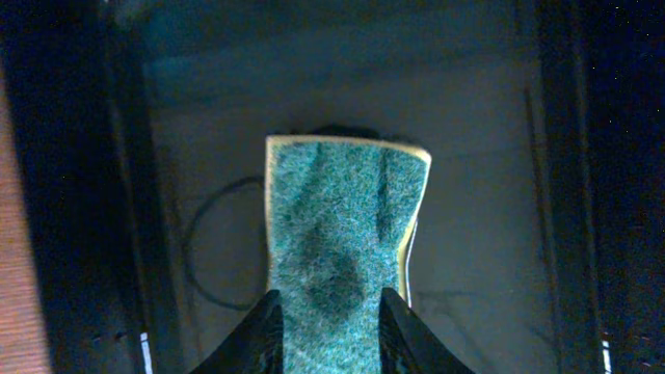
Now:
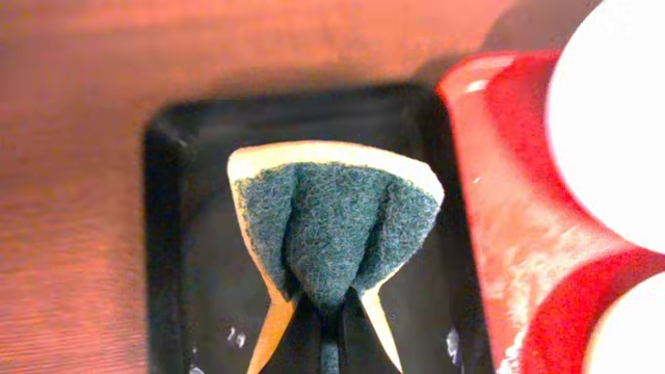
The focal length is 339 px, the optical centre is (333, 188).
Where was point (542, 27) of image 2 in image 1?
out of view
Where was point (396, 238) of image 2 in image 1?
moved
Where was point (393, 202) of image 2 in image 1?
moved
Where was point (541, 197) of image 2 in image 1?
out of view
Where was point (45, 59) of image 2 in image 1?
out of view
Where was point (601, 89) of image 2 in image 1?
out of view
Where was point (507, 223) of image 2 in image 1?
out of view
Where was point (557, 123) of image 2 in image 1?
out of view
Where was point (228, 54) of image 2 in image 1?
out of view
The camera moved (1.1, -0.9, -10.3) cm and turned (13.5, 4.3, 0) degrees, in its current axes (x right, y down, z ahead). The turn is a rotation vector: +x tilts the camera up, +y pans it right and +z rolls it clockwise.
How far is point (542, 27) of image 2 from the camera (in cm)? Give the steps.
Match in image 1: out of view, so can't triangulate
Depth ≈ 27.2 cm
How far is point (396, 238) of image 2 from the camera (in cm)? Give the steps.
Match in image 1: it moved, so can't triangulate
Depth ≈ 8.1 cm
